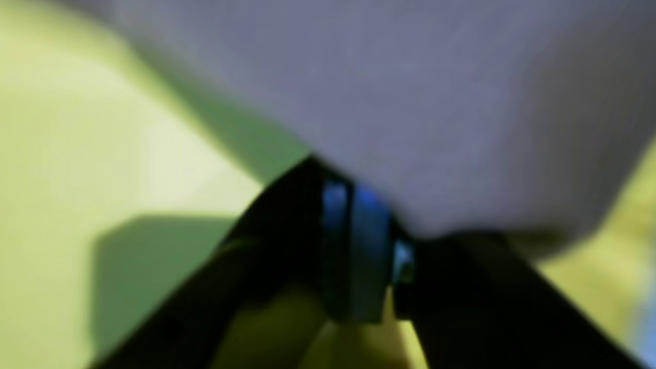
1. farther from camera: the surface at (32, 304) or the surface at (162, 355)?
The surface at (32, 304) sits farther back.
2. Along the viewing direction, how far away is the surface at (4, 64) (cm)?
Estimated at 11.3cm.
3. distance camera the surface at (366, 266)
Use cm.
It's about 9.8cm away.
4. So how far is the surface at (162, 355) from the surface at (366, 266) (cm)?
Close to 4.7cm.
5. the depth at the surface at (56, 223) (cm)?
The depth is 11.2cm.
